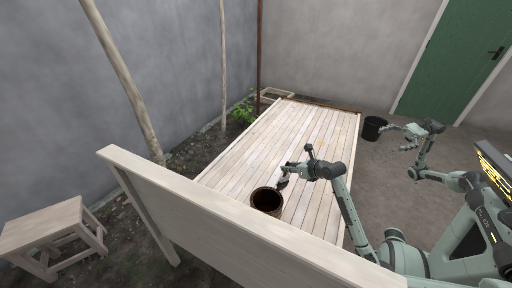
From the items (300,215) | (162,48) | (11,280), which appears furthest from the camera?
(162,48)

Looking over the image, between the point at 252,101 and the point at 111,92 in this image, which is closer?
the point at 111,92

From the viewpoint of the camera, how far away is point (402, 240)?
1.01 metres

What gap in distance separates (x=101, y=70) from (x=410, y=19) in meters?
3.63

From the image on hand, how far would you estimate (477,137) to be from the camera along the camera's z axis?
2.60 meters

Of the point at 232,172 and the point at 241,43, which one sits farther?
the point at 241,43

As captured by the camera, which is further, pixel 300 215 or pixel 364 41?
pixel 364 41

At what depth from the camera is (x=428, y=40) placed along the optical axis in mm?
2474

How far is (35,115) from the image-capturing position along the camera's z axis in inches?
47.31

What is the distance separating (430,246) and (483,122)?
2.65 metres

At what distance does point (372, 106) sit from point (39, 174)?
13.697 ft

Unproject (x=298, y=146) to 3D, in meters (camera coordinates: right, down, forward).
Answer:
(0.359, 0.021, 1.580)

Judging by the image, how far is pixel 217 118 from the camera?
2936mm

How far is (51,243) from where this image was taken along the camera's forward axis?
4.239ft

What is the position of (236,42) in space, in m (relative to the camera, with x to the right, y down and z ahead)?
(-0.300, -1.562, 2.880)

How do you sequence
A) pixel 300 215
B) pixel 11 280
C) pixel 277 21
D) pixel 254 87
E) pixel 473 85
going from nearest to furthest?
pixel 300 215 → pixel 11 280 → pixel 473 85 → pixel 277 21 → pixel 254 87

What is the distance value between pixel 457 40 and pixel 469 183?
277.9 cm

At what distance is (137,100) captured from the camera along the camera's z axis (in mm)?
1341

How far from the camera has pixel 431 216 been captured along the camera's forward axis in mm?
1619

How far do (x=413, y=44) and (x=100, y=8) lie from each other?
3610 millimetres

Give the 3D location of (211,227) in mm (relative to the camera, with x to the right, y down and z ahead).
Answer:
(-155, 291, 653)

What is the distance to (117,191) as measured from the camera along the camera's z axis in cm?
178.1

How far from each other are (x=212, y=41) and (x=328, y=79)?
212.4 cm
